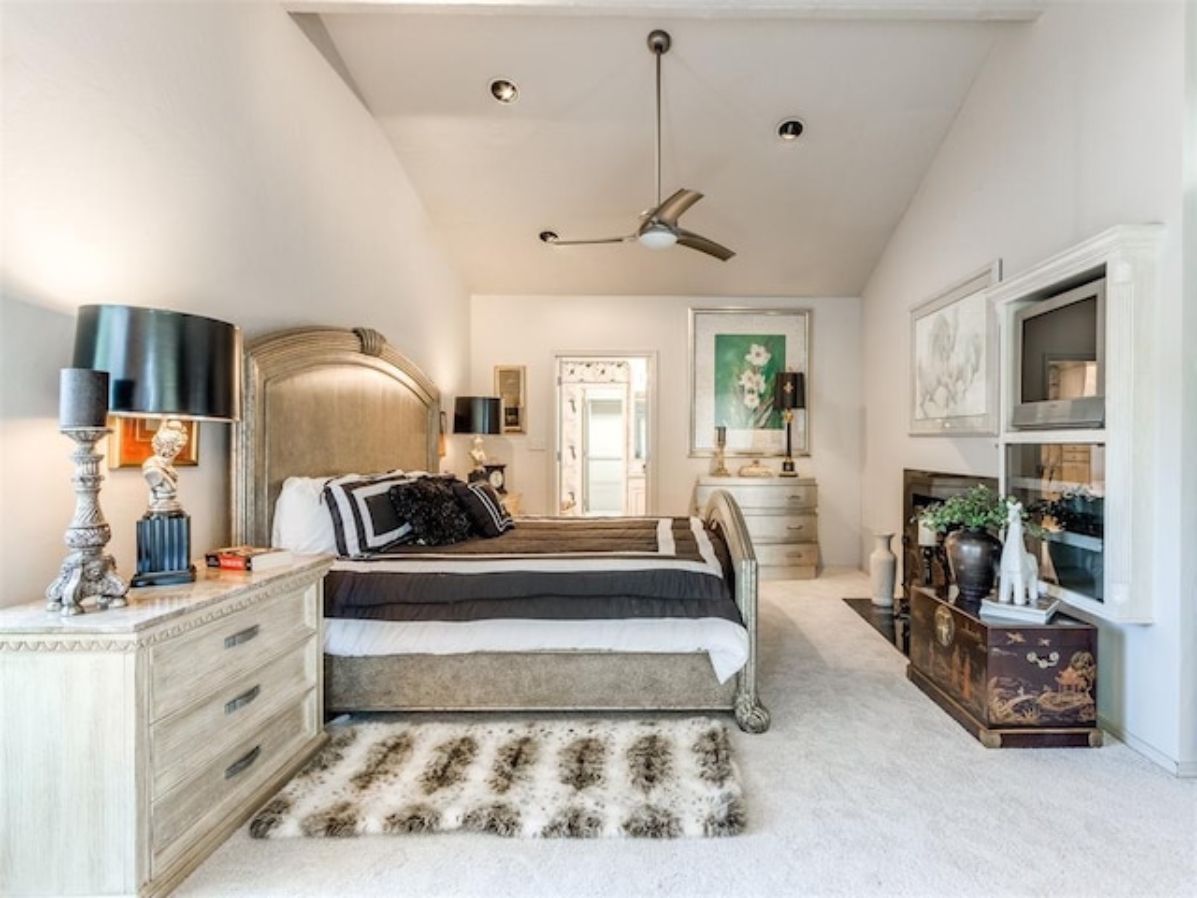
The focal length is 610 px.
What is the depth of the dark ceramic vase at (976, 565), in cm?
270.2
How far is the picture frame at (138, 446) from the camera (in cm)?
210.2
